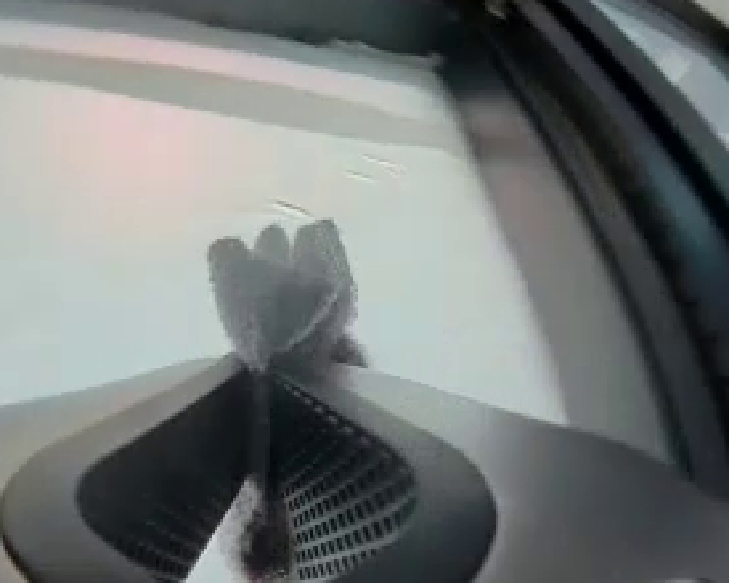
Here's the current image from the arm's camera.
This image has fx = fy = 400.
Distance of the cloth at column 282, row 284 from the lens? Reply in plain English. The cloth at column 282, row 284 sits 112 mm from the camera.
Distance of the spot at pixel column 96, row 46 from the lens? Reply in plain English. The spot at pixel column 96, row 46 sits 188 mm from the camera.
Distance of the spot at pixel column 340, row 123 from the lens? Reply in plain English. The spot at pixel column 340, row 123 sits 231 mm from the camera.
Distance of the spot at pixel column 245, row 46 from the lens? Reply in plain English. The spot at pixel column 245, row 46 sits 232 mm from the camera.
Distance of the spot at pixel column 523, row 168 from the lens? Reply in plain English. The spot at pixel column 523, row 168 sits 217 mm from the camera.
